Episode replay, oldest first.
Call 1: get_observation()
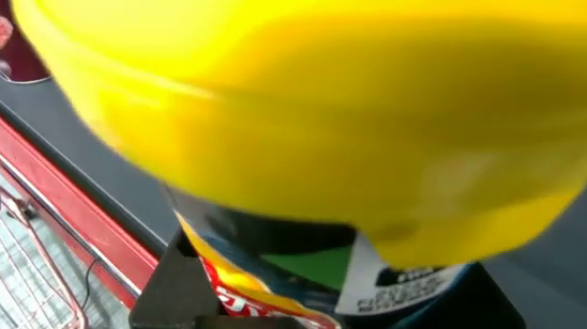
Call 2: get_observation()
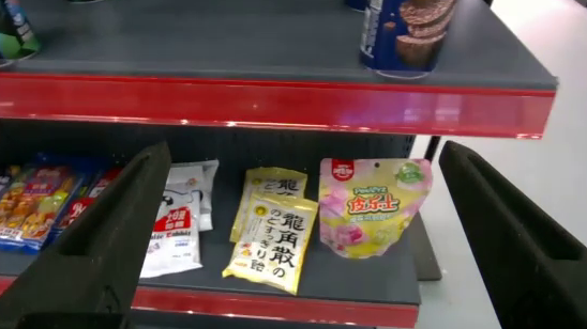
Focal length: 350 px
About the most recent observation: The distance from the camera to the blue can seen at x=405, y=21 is 26.1 cm.
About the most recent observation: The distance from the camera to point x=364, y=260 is 65.2 cm.
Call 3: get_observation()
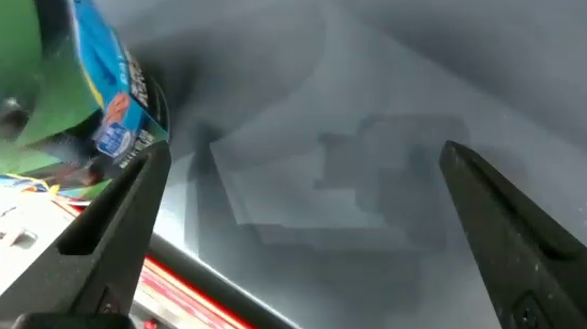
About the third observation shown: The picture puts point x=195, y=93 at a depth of 16.0 cm.
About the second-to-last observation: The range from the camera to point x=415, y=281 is 62.5 cm.
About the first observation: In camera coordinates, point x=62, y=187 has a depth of 26.5 cm.
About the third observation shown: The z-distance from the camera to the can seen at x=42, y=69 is 8.1 cm.
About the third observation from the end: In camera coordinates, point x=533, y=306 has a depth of 22.2 cm.
